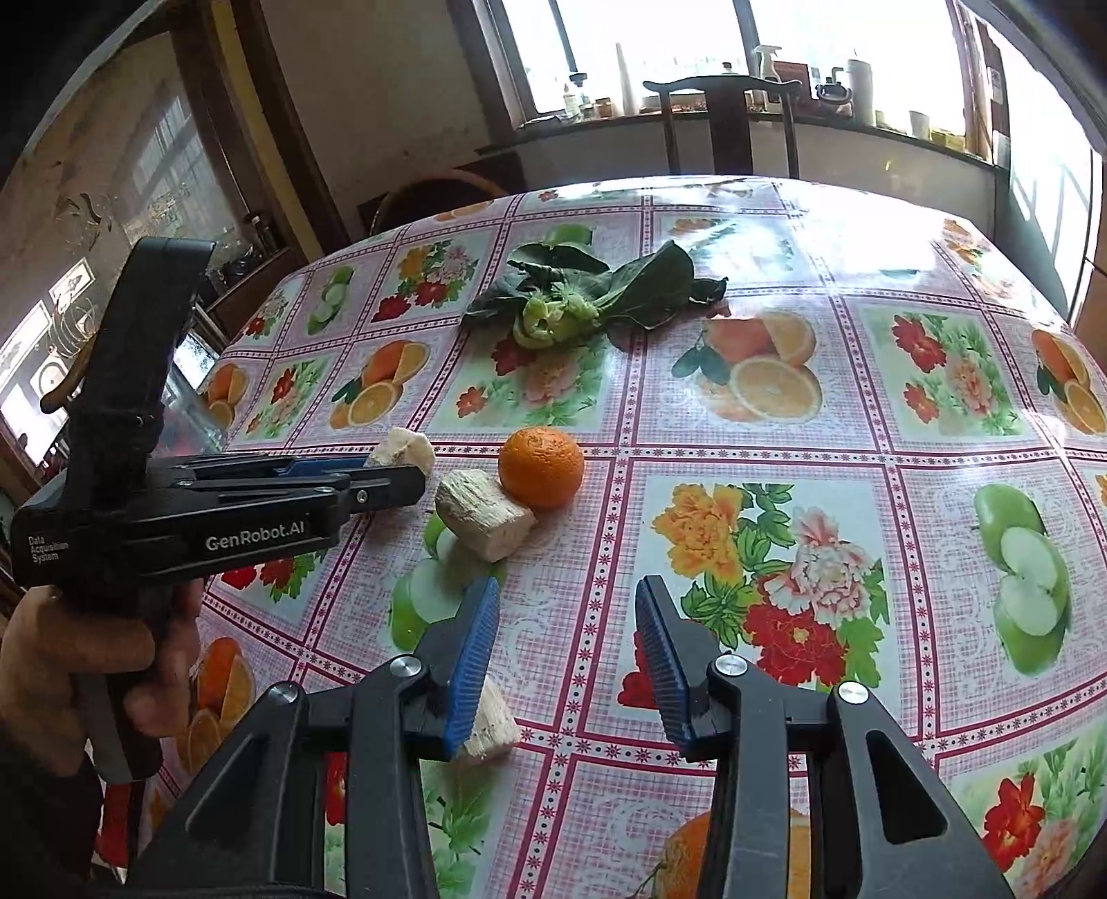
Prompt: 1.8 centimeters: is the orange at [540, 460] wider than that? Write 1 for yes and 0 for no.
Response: 1

